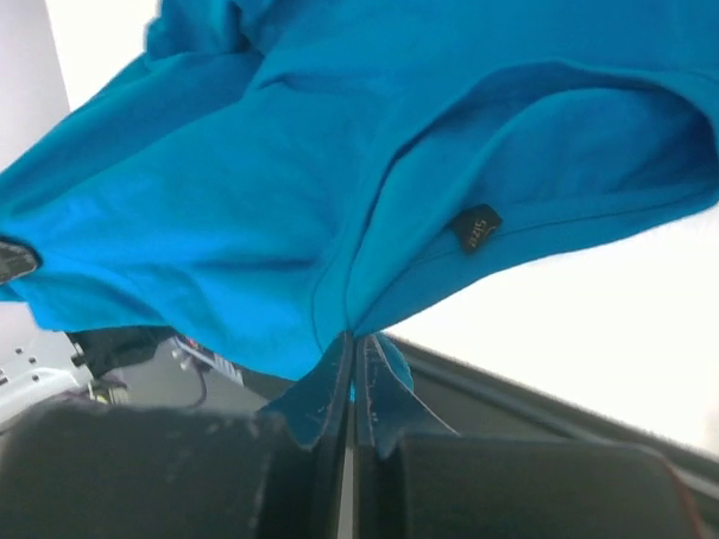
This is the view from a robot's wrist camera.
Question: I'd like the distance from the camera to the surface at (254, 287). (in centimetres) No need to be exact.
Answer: 20cm

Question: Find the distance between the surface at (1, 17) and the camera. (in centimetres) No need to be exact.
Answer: 63cm

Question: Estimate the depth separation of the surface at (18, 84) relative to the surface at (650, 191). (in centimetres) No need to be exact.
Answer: 49cm

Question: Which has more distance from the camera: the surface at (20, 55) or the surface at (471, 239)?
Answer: the surface at (20, 55)

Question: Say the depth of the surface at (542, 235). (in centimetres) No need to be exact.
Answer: 17cm

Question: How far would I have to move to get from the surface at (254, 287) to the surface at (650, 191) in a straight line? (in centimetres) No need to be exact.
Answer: 16cm

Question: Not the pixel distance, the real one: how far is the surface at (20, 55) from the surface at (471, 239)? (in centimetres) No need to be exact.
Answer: 78cm

